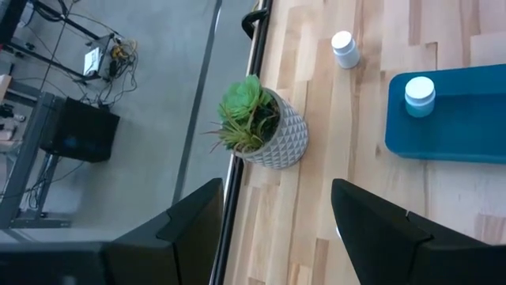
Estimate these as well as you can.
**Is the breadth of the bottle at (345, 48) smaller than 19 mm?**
No.

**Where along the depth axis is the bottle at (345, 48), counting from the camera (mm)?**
463

